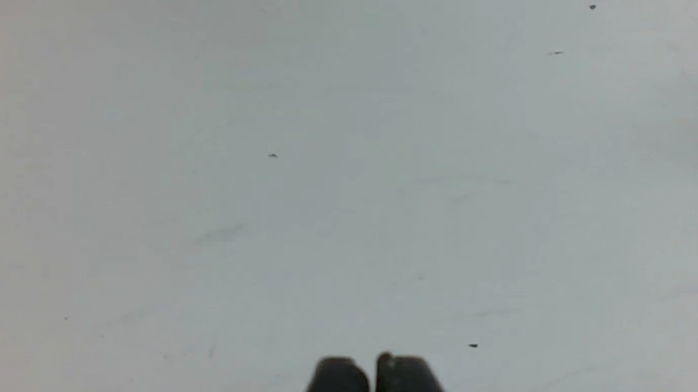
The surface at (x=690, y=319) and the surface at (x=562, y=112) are 120 mm apart.
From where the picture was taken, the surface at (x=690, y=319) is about 292 mm away.
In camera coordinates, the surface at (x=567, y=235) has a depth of 326 mm.
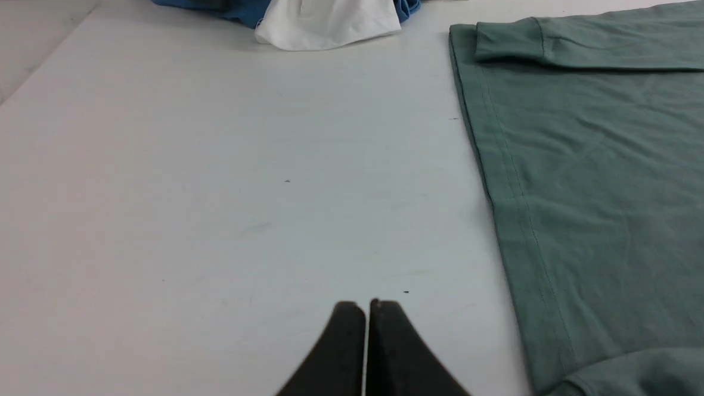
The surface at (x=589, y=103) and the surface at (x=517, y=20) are 182 mm apart.
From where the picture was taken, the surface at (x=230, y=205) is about 355 mm away.
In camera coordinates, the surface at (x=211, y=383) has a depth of 254 mm.
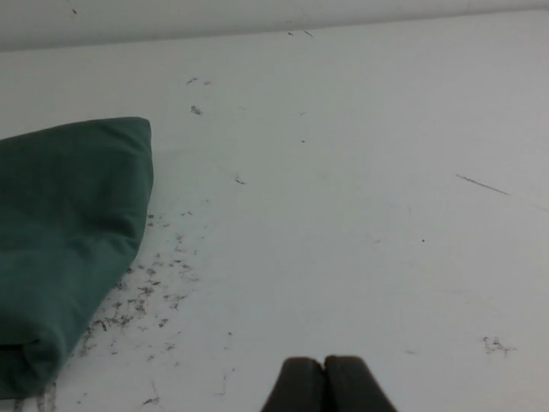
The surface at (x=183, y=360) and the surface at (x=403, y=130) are 278 mm apart.
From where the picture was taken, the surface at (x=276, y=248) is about 405 mm away.
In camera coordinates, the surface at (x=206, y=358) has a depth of 332 mm.
